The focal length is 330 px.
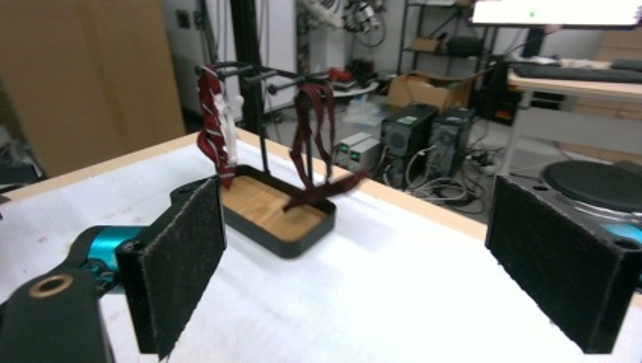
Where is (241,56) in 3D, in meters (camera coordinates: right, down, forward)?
(-0.289, -0.451, 1.192)

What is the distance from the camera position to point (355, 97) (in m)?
2.916

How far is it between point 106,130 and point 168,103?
0.379 meters

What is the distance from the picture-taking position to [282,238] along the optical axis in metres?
0.408

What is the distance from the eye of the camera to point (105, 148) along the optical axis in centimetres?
181.7

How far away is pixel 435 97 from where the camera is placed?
7.805ft

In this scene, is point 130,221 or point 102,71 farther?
point 102,71

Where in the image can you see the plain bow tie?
(315, 142)

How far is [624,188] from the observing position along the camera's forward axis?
951 millimetres

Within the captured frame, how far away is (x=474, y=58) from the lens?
8.945 ft

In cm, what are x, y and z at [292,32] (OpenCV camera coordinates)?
(-20.3, -107.3, 237.3)

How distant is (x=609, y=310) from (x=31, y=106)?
6.807 feet

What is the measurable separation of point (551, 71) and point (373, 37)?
7.518 ft

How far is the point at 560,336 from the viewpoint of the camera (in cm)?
30.5

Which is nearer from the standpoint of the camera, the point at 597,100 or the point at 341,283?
the point at 341,283

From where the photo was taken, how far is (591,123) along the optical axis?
149.6 centimetres

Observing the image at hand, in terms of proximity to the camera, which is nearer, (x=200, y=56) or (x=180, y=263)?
(x=180, y=263)

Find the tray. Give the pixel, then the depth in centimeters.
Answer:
(276, 217), 44.5 centimeters

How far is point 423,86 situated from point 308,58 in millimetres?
1129
